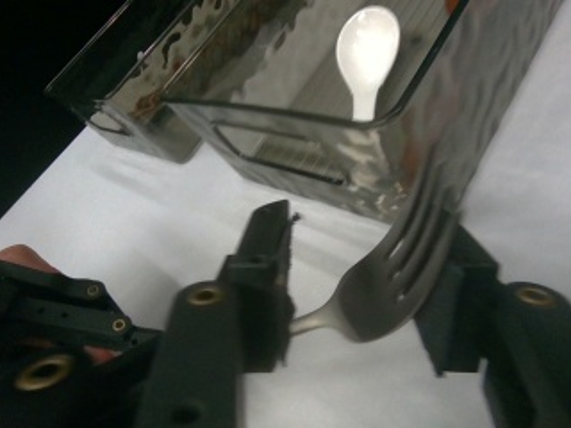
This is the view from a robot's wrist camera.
Q: Camera distance of the point at 539,325? Answer in a sentence.
A: From the viewpoint of this photo, the point at 539,325 is 2.4 in away.
Q: Camera distance of the tines @ 404,259? Answer in a sentence.
A: From the viewpoint of this photo, the tines @ 404,259 is 3.3 in away.
Q: Camera distance of the point at 232,193? Answer in a sentence.
A: From the viewpoint of this photo, the point at 232,193 is 10.5 in away.
Q: Camera distance of the point at 124,104? Answer in a sentence.
A: From the viewpoint of this photo, the point at 124,104 is 10.9 in away.
